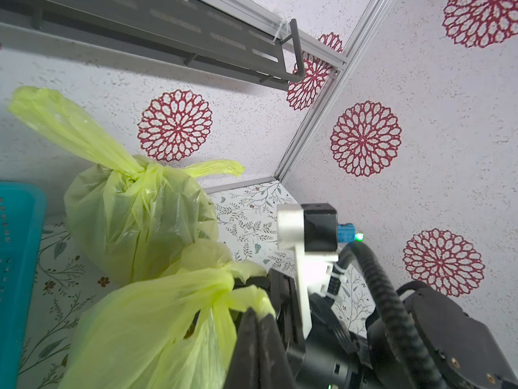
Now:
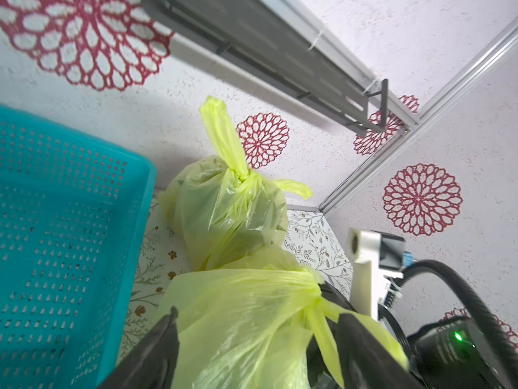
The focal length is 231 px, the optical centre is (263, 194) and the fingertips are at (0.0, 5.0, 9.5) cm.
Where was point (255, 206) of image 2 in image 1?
[161, 204]
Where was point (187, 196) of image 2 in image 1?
[73, 217]
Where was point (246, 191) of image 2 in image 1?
[142, 191]
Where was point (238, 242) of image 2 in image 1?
[155, 251]
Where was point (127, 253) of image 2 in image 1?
[11, 309]
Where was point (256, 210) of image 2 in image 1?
[163, 209]
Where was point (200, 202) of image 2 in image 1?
[89, 220]
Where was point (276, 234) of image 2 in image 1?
[204, 226]
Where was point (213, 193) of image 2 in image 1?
[98, 206]
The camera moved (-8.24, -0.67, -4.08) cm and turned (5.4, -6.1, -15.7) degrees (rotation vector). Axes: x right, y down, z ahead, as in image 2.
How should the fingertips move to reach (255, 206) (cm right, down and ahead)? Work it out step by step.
Match in image 1: (161, 204)
Lens distortion: small
Corrected for the turn = (161, 204) rotated by (-5.4, 6.1, 15.7) degrees = (187, 201)
Shift in x = 187 - 255 = -68 px
Pixels from centre = 187 - 263 = -76 px
Depth = (focal length * move right - pixels from centre * move ahead) / shift = (231 * (-8.24) - (-76) * (-4.08)) / (-68) = (-1903.44 - 310.08) / (-68) = -2213.52 / (-68) = 32.6 cm
Right of the camera: about -1.1 cm
Down from the camera: about 1.5 cm
From the fingertips = (right, down, depth) - fingertips = (-1.1, 1.5, 32.6) - (0.0, 5.0, 9.5) = (-1.1, -3.5, 23.1) cm
If I closed now, would that point be between the fingertips? no
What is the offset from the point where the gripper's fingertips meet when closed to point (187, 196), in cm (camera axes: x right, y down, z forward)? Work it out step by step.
Match in image 1: (73, 217)
Lens distortion: small
Corrected for the turn = (73, 217) rotated by (-5.4, 6.1, 15.7) degrees = (108, 191)
Shift in x = 108 - 187 = -79 px
Pixels from centre = 108 - 263 = -155 px
Depth = (focal length * move right - pixels from centre * move ahead) / shift = (231 * (-8.24) - (-155) * (-4.08)) / (-79) = (-1903.44 - 632.4) / (-79) = -2535.84 / (-79) = 32.1 cm
Right of the camera = (x - centre x) * depth / focal length = (187 - 263) * 32.1 / 231 = -10.6 cm
Down from the camera = (y - centre y) * depth / focal length = (196 - 194) * 32.1 / 231 = 0.3 cm
From the fingertips = (right, down, depth) - fingertips = (-10.6, 0.3, 32.1) - (0.0, 5.0, 9.5) = (-10.6, -4.7, 22.6) cm
If I closed now, would that point be between the fingertips? no
